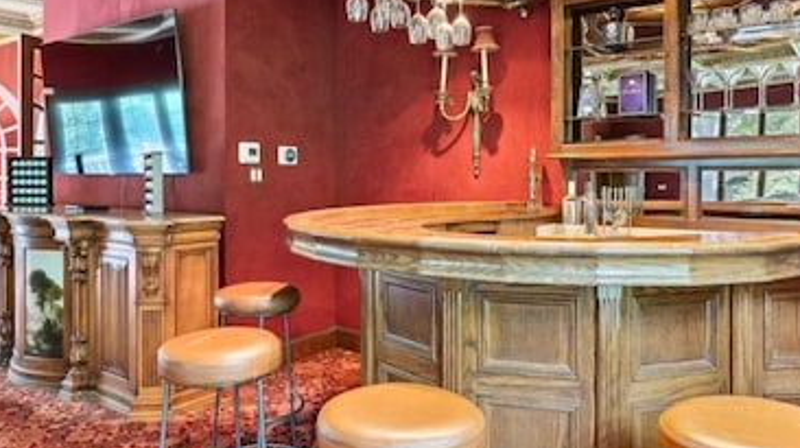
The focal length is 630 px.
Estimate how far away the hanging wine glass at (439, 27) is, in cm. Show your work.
Edges: (437, 2), (444, 52)
Physical size ≈ 21.6 cm
Size in the image = √((444 − 437)² + (52 − 2)²) = 50 px
Distance from the camera = focal length × physical size / size in the image = 630 × 21.6 / 50 = 272.2 cm
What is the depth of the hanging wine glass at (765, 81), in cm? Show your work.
Edges: (765, 60), (765, 109)
Physical size ≈ 23.0 cm
Size in the image = 109 − 60 = 49 px
Distance from the camera = focal length × physical size / size in the image = 630 × 23.0 / 49 = 295.7 cm
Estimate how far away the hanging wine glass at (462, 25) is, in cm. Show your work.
Edges: (460, 2), (463, 47)
Physical size ≈ 19.7 cm
Size in the image = √((463 − 460)² + (47 − 2)²) = 45 px
Distance from the camera = focal length × physical size / size in the image = 630 × 19.7 / 45 = 275.8 cm
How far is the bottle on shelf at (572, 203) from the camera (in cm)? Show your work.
Edges: (571, 179), (571, 227)
Physical size ≈ 21.9 cm
Size in the image = 227 − 179 = 48 px
Distance from the camera = focal length × physical size / size in the image = 630 × 21.9 / 48 = 287.4 cm
